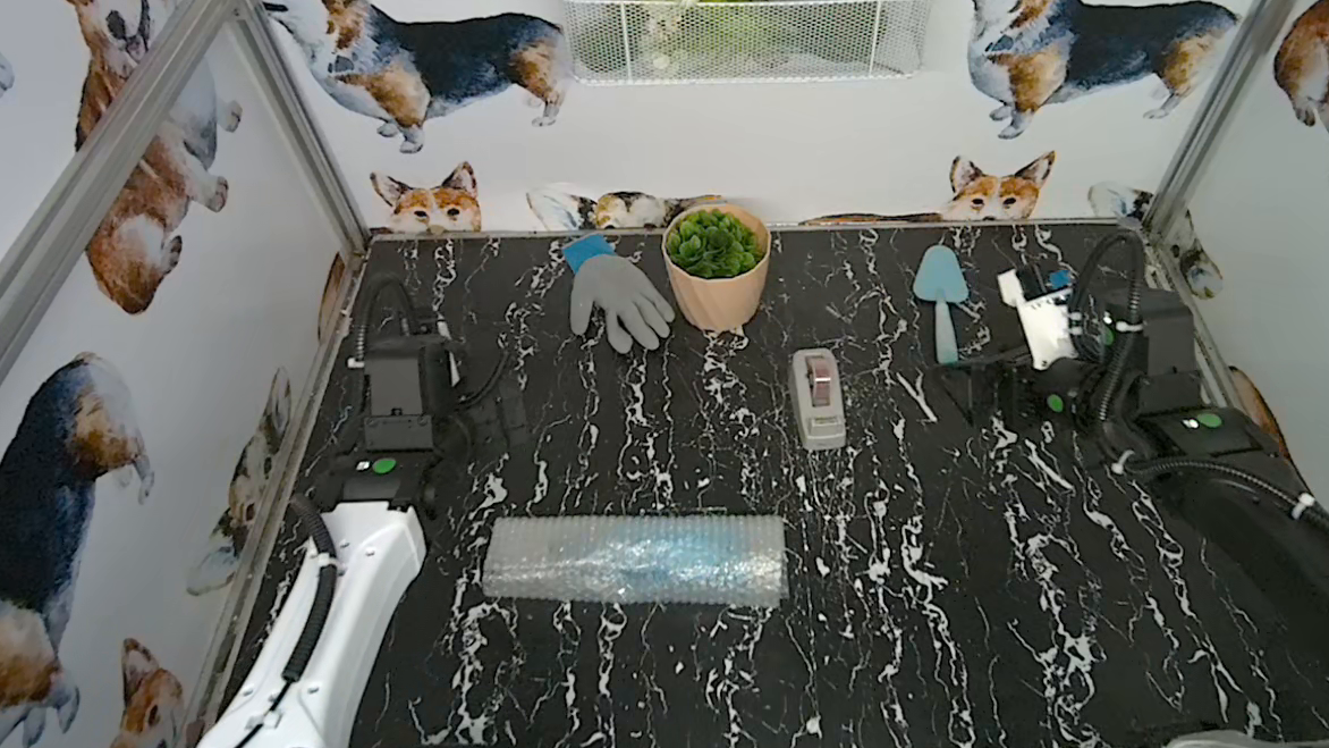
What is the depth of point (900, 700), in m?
0.832
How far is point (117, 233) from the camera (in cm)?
77.2
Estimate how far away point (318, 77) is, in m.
1.074
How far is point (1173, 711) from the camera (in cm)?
82.3
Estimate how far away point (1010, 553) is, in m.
0.922
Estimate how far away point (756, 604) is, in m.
0.878
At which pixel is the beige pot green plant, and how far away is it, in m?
(717, 261), 1.049 m
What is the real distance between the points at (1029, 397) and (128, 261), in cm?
82.7
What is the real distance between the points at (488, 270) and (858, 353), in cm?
53.4
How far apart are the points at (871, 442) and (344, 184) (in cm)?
80.4
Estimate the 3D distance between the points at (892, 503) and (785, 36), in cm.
52.9
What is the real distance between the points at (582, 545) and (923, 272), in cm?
59.9
